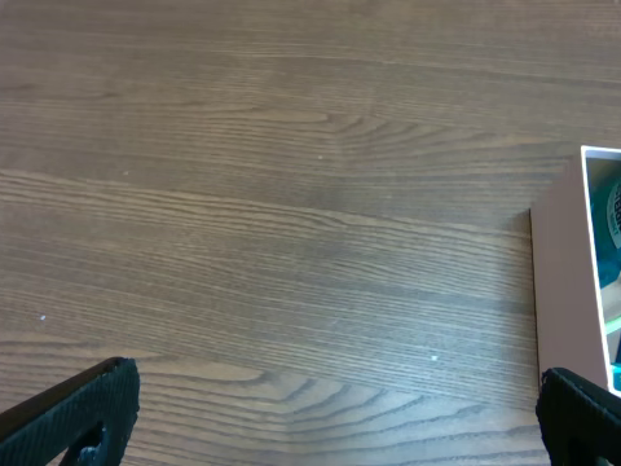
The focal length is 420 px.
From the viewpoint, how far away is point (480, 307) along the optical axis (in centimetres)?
36.8

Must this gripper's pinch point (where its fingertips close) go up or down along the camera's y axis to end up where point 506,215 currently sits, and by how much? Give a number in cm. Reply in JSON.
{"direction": "up", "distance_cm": 5.1}

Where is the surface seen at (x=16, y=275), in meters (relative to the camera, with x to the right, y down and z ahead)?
(-0.282, 0.040, 0.418)

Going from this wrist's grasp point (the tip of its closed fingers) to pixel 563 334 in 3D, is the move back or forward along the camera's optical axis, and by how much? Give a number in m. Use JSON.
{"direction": "forward", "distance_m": 0.208}

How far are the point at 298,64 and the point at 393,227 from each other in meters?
0.245

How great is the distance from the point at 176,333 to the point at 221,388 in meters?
0.065

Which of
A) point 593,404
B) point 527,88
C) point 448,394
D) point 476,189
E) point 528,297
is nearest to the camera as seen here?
point 593,404

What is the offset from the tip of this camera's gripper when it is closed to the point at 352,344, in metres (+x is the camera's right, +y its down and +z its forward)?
(0.032, 0.063, 0.269)

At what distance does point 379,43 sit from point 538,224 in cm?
29.7

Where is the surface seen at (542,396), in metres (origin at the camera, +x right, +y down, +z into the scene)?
(0.052, 0.037, 0.091)

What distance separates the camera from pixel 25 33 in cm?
57.2

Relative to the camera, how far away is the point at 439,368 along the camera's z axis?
0.349m

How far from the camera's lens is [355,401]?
34.4 centimetres

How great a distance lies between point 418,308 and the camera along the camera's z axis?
37.2cm

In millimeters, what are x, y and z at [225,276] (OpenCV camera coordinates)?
(-79, 41, 400)

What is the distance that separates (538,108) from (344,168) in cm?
23.4

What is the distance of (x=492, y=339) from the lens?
35.5 cm

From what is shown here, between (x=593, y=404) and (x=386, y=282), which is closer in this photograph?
(x=593, y=404)

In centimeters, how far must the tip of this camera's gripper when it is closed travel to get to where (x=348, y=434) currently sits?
27.2

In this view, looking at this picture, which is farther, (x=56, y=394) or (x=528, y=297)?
(x=528, y=297)

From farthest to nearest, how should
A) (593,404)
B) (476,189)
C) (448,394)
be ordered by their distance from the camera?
(476,189), (448,394), (593,404)

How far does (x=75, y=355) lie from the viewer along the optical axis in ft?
1.245

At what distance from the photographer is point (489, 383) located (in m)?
0.340

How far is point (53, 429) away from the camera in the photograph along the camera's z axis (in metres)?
0.072

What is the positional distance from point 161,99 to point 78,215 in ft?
0.539

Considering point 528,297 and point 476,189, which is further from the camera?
point 476,189

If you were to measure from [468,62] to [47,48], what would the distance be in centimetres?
53.3
